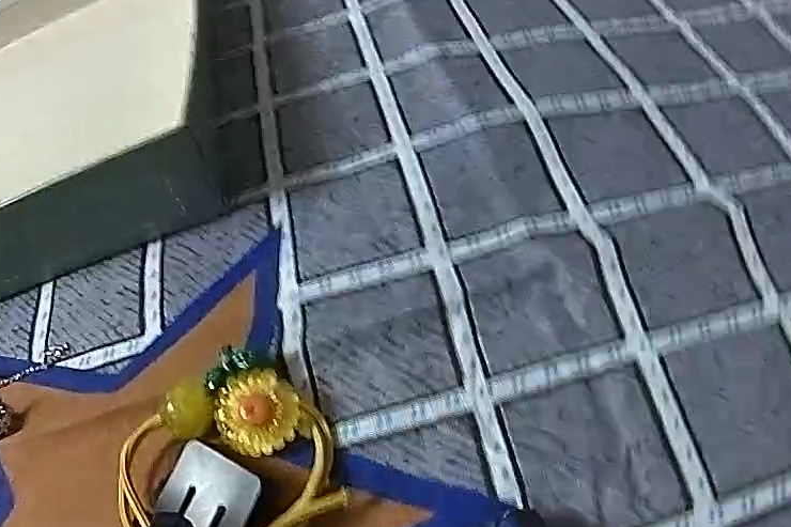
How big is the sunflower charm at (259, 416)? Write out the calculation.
Actual size ≈ 2.0 cm
Edges: (224, 381), (286, 443)
Apparent size = sqrt((286 - 224)^2 + (443 - 381)^2) = 88 px
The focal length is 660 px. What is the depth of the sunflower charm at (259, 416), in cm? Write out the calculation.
Depth = focal length * actual size / apparent size = 660 * 2.0 / 88 = 15.0 cm
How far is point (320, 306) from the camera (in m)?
0.164
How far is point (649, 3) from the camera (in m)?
0.204
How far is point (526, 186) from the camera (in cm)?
16.8
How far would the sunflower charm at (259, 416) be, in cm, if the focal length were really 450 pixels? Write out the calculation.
Depth = focal length * actual size / apparent size = 450 * 2.0 / 88 = 10.2 cm
